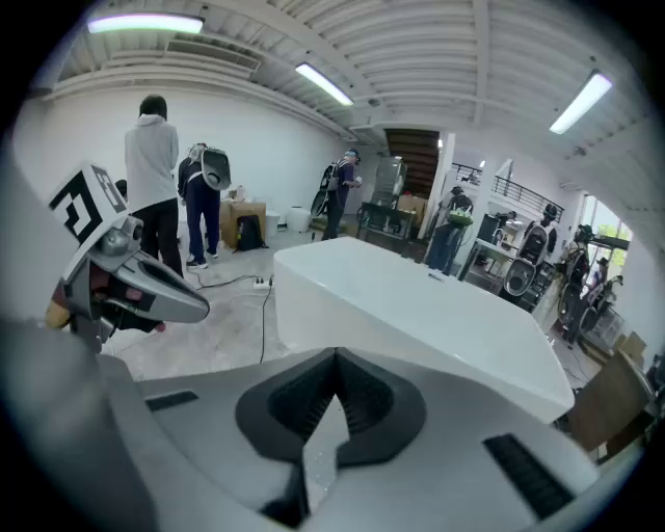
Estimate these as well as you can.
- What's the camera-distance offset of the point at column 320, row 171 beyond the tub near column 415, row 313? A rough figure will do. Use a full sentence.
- The depth gap between the tub near column 415, row 313 and the farther point at column 320, row 171 is 3.0 m.
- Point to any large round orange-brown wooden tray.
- I can't tell, because I don't see any large round orange-brown wooden tray.
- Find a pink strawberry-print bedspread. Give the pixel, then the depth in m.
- I don't see the pink strawberry-print bedspread anywhere in the frame.
